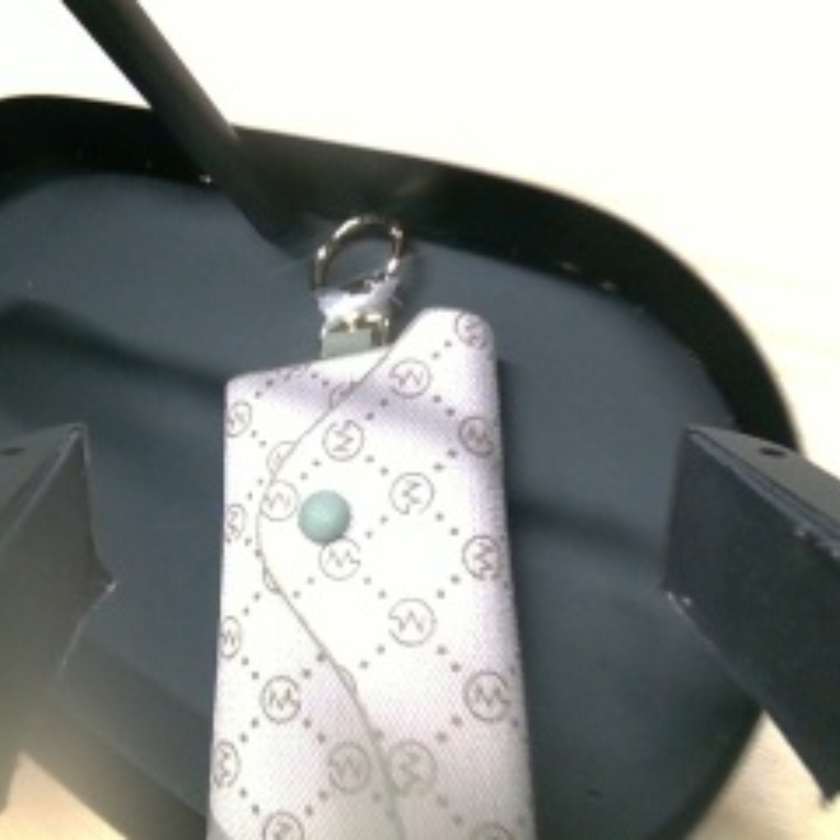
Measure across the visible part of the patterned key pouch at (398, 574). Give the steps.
True size ~ 5.8 cm
Endpoints: (222, 574), (509, 574)
Size in the image = 509 - 222 = 287 px
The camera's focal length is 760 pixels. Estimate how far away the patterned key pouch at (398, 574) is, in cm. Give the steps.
Distance from the camera = focal length * true size / size in the image = 760 * 5.8 / 287 = 15.4 cm
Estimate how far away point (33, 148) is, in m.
0.258
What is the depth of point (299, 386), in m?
0.166
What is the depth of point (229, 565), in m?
0.161
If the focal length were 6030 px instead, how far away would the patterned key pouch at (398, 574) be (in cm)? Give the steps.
Distance from the camera = focal length * true size / size in the image = 6030 * 5.8 / 287 = 121.9 cm
